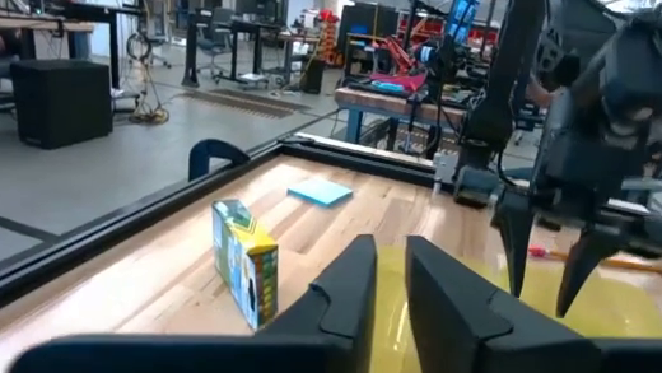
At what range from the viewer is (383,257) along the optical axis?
1.596 ft

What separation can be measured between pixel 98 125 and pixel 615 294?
126.59 inches

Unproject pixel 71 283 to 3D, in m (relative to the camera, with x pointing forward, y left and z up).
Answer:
(0.383, 0.231, -0.087)

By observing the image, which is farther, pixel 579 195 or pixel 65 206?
pixel 65 206

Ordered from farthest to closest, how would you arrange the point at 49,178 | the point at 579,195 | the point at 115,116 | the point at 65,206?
1. the point at 115,116
2. the point at 49,178
3. the point at 65,206
4. the point at 579,195

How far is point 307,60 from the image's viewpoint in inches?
187.51

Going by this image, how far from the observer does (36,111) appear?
103.65 inches

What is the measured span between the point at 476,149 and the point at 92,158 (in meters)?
2.618

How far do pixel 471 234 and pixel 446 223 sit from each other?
0.138ft

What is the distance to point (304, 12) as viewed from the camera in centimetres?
461.5

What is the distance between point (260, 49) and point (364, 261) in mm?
5017

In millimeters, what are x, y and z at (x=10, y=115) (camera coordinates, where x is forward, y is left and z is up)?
(3242, 2400, 537)

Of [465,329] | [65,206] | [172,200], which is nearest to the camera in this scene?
[465,329]

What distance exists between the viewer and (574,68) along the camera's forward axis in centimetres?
31.6

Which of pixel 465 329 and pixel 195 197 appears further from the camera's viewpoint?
pixel 195 197

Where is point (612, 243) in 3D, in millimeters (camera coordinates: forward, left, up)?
(318, -230, -47)

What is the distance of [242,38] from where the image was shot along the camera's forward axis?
513.0 cm

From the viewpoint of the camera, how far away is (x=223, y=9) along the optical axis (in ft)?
15.192

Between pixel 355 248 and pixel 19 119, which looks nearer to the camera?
pixel 355 248

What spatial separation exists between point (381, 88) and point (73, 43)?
8.293ft

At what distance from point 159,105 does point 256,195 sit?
11.631 ft

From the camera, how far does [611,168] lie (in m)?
0.304

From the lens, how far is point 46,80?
254.5 centimetres
